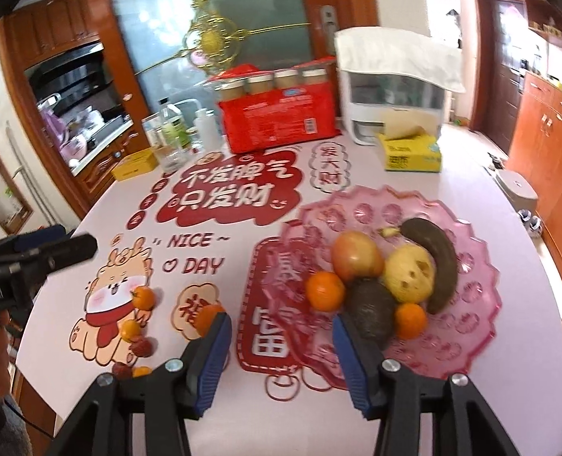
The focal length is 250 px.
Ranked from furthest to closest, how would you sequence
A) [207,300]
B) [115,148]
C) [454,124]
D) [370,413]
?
[454,124]
[115,148]
[207,300]
[370,413]

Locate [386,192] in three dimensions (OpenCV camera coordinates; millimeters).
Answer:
(151, -54, 326)

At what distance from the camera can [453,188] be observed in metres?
0.408

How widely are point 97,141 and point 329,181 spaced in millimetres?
1720

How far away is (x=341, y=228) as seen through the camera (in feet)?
1.087

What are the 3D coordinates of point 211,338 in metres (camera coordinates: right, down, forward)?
(-0.028, 0.044, 0.089)

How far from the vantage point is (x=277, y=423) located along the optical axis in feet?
0.646

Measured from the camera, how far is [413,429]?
0.042 m

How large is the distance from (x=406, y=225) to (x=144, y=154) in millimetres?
784

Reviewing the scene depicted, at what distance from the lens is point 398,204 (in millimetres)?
321

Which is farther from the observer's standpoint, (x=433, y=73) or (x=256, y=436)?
(x=433, y=73)

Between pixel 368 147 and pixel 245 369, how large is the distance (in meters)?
0.546

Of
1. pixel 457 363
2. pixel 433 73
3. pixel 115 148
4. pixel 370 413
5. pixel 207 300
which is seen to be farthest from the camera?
pixel 115 148

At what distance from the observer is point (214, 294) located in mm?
332

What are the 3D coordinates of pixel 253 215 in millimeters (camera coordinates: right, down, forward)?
(-48, -22, 438)

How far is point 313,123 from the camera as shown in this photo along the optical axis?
1.904 feet

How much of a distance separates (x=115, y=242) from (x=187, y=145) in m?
0.399

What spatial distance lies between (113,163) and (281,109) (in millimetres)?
1510

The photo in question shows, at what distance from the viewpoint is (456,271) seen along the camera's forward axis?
23.1 centimetres

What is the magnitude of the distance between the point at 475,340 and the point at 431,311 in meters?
0.071

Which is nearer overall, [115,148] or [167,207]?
[167,207]

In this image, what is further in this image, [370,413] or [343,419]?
[343,419]

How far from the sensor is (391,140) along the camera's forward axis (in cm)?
46.5
